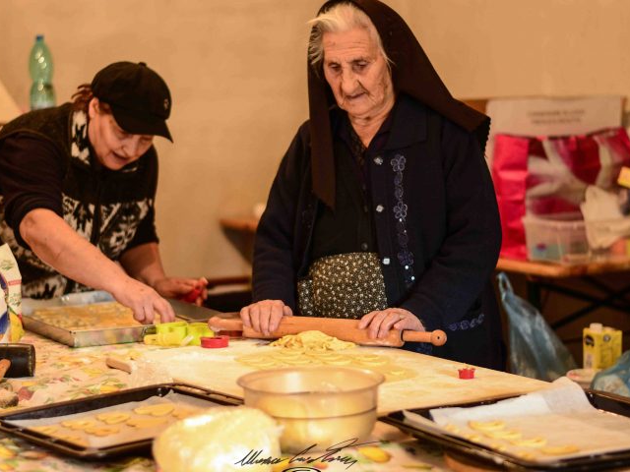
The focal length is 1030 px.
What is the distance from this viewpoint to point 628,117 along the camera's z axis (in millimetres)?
5089

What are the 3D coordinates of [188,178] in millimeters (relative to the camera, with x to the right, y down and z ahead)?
(-791, -360, 6420)

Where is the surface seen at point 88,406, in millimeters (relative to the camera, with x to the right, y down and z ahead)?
(-403, 303, 1819)

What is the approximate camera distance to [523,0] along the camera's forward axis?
219 inches

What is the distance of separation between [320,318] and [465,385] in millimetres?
611

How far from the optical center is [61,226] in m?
2.90

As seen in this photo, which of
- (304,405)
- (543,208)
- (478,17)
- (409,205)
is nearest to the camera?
(304,405)

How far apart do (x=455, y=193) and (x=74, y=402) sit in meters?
1.33

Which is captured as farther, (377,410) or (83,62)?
(83,62)

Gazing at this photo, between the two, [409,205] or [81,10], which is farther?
[81,10]

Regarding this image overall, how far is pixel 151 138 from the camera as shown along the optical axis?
3.18 metres

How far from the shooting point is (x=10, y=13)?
18.6 feet

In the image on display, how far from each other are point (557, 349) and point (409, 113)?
1.92 metres

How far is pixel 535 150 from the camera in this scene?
4.74 m

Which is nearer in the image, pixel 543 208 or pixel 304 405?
pixel 304 405

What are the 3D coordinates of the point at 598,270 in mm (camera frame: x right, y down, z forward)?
(1230, 152, 4507)

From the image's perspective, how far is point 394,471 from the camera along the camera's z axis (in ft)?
5.19

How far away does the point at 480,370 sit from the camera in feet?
7.35

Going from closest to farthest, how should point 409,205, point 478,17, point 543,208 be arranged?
1. point 409,205
2. point 543,208
3. point 478,17

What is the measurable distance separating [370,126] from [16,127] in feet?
3.69

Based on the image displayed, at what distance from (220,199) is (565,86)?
2.30 metres

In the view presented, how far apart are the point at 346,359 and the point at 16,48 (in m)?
3.96

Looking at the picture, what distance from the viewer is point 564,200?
4767 mm
